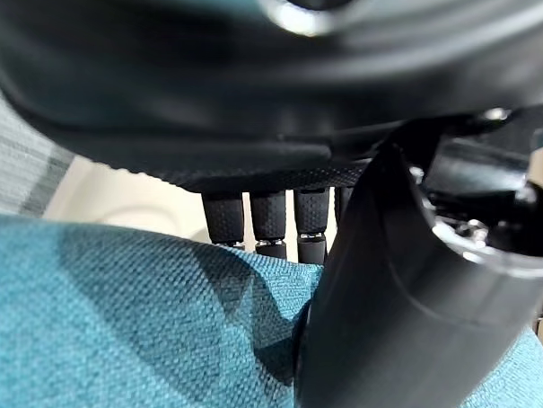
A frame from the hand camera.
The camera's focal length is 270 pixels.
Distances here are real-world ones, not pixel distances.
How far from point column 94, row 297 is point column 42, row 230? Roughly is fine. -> 28 millimetres
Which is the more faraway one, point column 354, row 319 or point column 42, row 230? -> point column 42, row 230
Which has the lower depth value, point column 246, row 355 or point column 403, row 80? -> point column 403, row 80
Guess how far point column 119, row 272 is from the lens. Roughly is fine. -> 76 millimetres
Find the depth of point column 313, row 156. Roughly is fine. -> 66 millimetres
